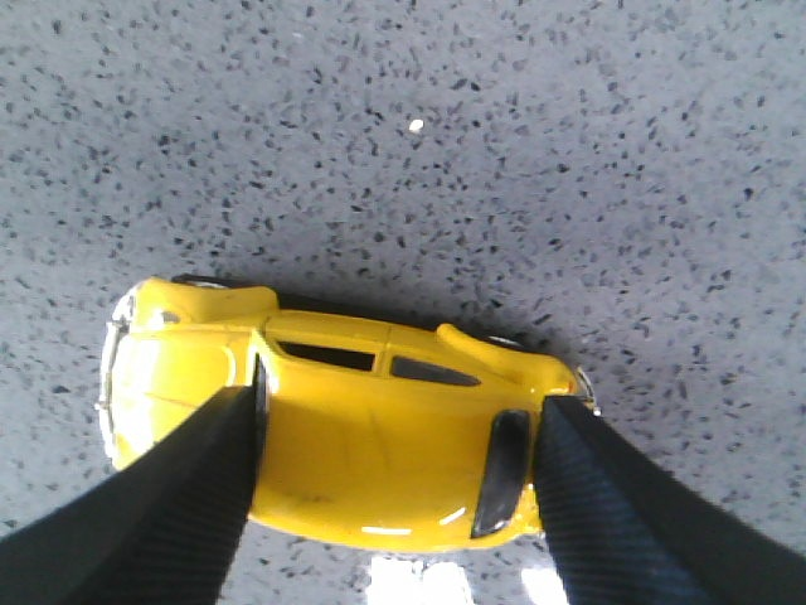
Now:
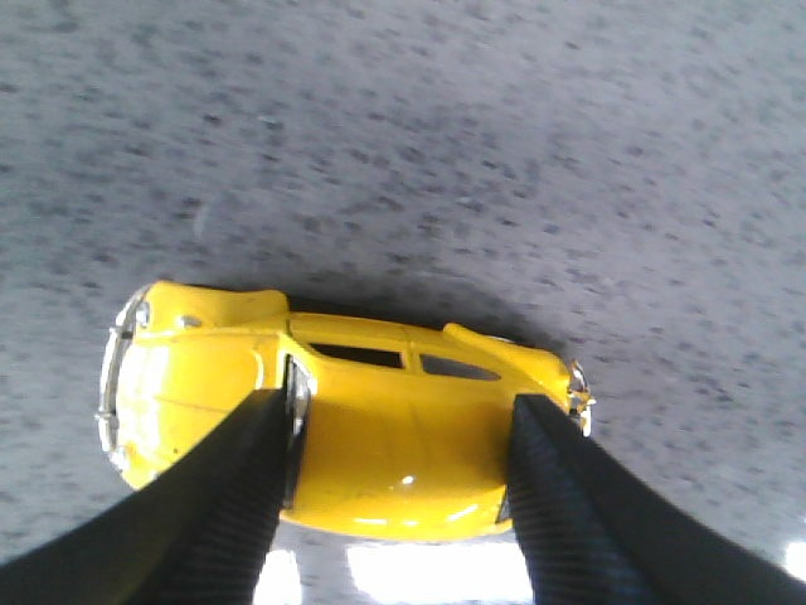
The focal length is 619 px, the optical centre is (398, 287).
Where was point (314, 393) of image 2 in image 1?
moved
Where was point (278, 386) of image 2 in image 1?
moved
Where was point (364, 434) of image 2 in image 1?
moved
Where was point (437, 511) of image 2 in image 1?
moved
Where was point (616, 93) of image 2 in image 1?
out of view
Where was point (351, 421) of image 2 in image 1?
moved
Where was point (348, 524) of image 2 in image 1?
moved
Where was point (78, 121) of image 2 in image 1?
[702, 222]
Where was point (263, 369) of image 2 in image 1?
moved
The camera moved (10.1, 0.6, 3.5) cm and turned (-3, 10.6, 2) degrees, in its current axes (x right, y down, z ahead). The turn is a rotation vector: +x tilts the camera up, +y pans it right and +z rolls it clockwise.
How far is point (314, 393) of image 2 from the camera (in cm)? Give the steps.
In image 1: it moved, so can't triangulate
Depth by eye ≈ 10.2 cm
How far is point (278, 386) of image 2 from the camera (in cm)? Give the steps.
In image 1: it moved, so can't triangulate
Depth by eye ≈ 10.7 cm
